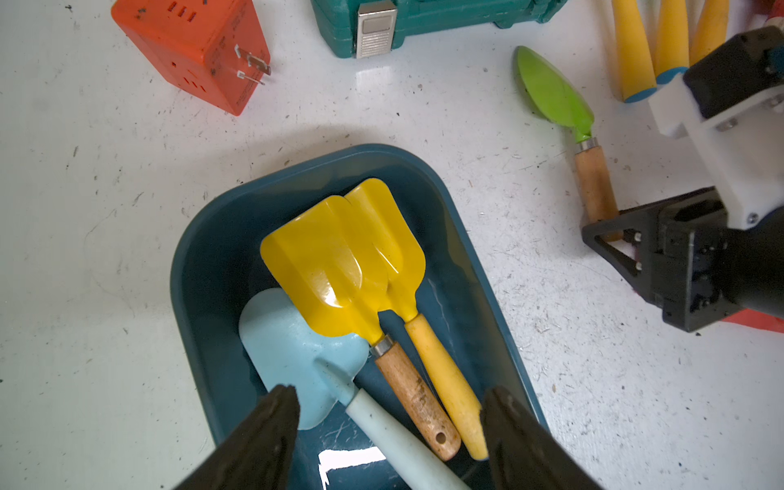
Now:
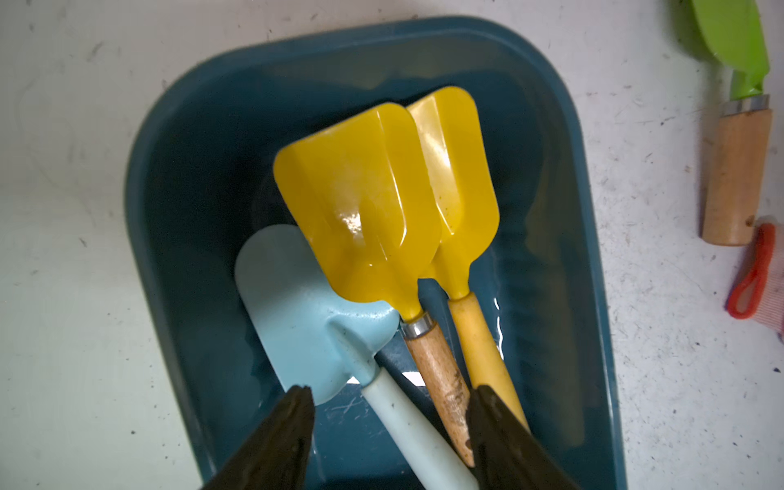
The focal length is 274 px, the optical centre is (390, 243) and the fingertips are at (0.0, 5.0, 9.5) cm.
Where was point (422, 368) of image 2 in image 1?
[390, 380]
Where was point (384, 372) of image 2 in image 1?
[361, 390]
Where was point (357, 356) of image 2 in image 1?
[338, 381]
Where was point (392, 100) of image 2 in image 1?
[334, 193]
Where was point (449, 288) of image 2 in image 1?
[401, 313]
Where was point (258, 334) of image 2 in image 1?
[259, 374]
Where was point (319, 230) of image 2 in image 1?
[297, 288]
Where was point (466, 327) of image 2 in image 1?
[419, 341]
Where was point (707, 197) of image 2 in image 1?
[587, 210]
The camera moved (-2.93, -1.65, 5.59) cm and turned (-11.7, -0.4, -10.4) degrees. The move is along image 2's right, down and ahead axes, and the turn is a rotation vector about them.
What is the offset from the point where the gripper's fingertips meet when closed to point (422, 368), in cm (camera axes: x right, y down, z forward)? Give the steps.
Match in image 1: (390, 380)
Lens distortion: small
Corrected for the turn = (390, 380) rotated by (11.7, 0.4, 10.4) degrees = (374, 314)
Shift in y = 314 - 368 = -54 px
Pixels from centre = 314 - 243 = 71 px
Depth = (focal length · move down - pixels from centre · move ahead) / shift = (274 · (-1.65) - 71 · 5.59) / (-54) = (-452.1 - 396.89) / (-54) = -848.99 / (-54) = 15.7 cm
Right of the camera ≈ 1.8 cm
Down from the camera ≈ 6.7 cm
From the fingertips = (right, down, depth) - fingertips = (1.8, 6.7, 15.7) - (0.0, 5.0, 9.5) = (1.8, 1.7, 6.2) cm
Between the fingers? no
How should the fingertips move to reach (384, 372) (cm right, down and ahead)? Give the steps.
Match in image 1: (361, 390)
Lens distortion: small
Corrected for the turn = (361, 390) rotated by (11.7, 0.4, 10.4) degrees = (346, 318)
Shift in y = 318 - 372 = -54 px
Pixels from centre = 318 - 243 = 75 px
Depth = (focal length · move down - pixels from centre · move ahead) / shift = (274 · (-1.65) - 75 · 5.59) / (-54) = (-452.1 - 419.25) / (-54) = -871.35 / (-54) = 16.1 cm
Right of the camera ≈ -0.4 cm
Down from the camera ≈ 7.1 cm
From the fingertips = (right, down, depth) - fingertips = (-0.4, 7.1, 16.1) - (0.0, 5.0, 9.5) = (-0.4, 2.1, 6.6) cm
Between the fingers? no
